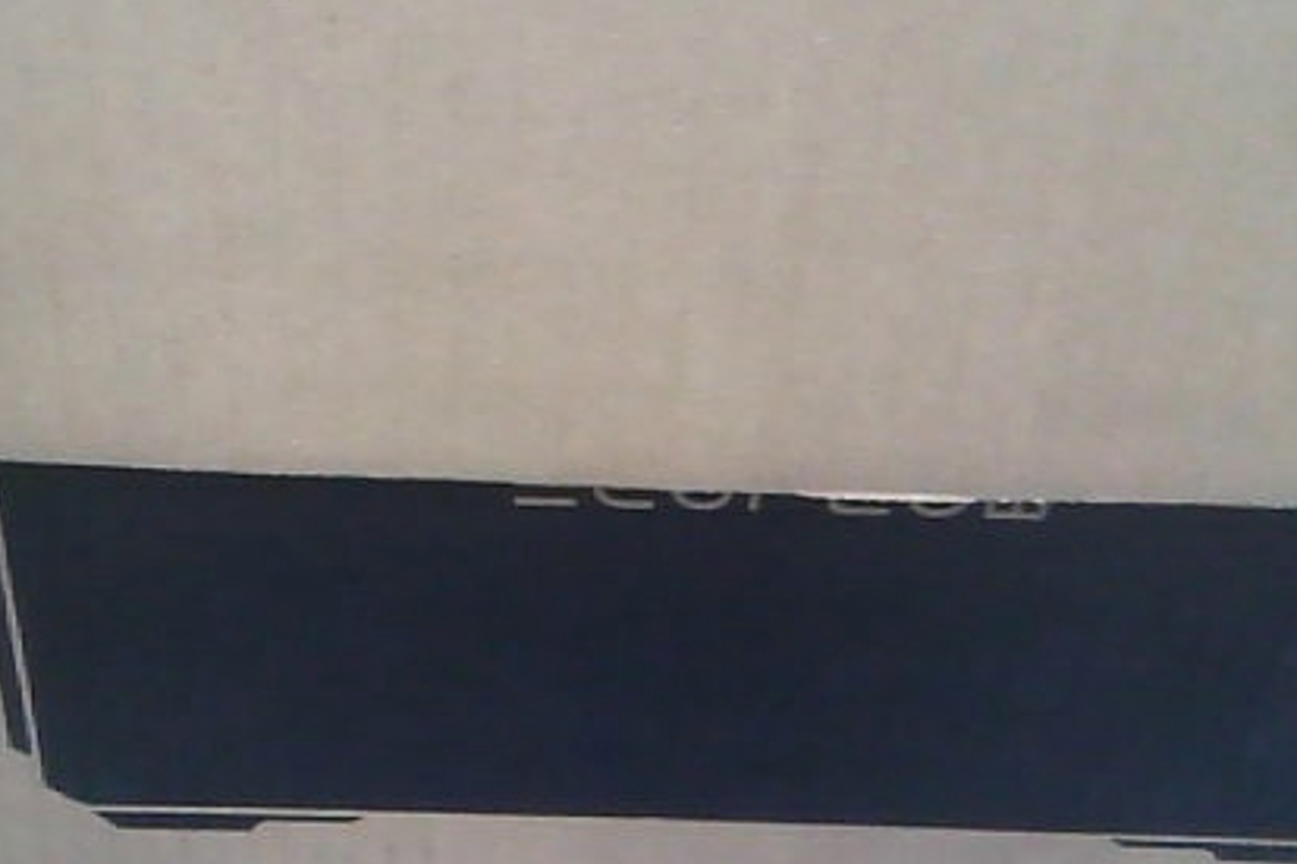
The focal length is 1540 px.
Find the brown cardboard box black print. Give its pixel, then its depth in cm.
(296, 485), 24.0 cm
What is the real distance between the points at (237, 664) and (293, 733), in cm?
1.6
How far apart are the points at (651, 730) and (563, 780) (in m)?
0.02
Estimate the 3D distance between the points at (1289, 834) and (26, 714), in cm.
22.2
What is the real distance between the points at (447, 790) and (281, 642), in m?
0.04
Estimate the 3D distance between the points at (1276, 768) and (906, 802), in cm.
6.4
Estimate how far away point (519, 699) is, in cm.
26.1
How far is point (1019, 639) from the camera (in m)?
0.26
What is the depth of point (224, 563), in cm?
24.7
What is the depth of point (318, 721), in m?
0.26
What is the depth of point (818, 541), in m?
0.25
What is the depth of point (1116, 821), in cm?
27.6
